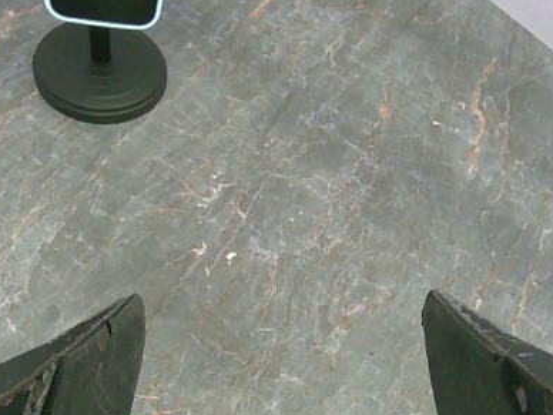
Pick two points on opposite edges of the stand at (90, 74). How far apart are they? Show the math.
Real size ≈ 11.1 cm
Endpoints: (31, 67), (165, 83)
Size in the image = √((165 - 31)² + (83 - 67)²) = 135 px
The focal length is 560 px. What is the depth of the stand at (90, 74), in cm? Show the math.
Depth = focal length × real size / size in the image = 560 × 11.1 / 135 = 46.0 cm
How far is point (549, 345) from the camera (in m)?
0.479
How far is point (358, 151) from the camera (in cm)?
52.8
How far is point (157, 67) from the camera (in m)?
0.503
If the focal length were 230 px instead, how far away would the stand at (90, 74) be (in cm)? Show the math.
Depth = focal length × real size / size in the image = 230 × 11.1 / 135 = 18.9 cm
